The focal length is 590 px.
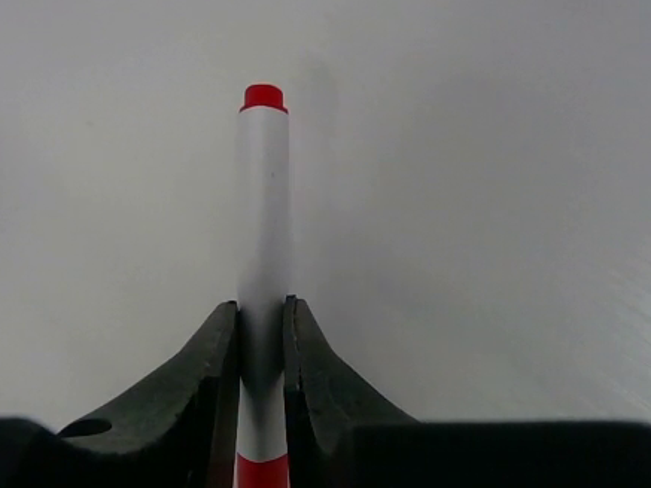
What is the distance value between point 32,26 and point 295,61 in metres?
0.12

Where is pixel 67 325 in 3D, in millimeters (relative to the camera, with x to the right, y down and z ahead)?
(-89, 28, 198)

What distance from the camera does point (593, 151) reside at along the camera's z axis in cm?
15.7

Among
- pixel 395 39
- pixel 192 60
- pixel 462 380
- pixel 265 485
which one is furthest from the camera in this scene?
pixel 192 60

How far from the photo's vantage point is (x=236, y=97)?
0.19 m

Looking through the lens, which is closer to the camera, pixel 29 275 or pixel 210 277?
pixel 210 277

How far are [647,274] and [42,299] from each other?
0.617 ft

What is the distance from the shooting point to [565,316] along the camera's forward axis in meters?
0.15

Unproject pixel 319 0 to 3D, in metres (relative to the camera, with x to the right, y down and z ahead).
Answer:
(-0.002, -0.079, 0.190)

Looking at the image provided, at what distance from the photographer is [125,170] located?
0.20 metres

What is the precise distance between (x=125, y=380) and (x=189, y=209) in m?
0.06

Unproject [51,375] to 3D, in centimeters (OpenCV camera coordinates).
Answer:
(-9.5, 4.6, 19.7)

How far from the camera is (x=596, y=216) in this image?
0.15 meters

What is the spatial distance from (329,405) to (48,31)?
0.21 metres

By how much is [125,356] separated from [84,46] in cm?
11.9

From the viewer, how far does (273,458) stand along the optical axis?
13.6 cm

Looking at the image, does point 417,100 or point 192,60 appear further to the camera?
point 192,60

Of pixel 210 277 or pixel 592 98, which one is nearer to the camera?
pixel 592 98

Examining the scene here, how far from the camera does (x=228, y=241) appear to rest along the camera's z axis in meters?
0.18

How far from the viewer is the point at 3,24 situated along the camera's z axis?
0.23 m

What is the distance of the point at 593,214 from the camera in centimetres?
15.4

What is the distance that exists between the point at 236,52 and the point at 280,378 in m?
0.11

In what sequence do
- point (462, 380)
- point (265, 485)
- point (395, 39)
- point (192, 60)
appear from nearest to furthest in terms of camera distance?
point (265, 485) → point (462, 380) → point (395, 39) → point (192, 60)
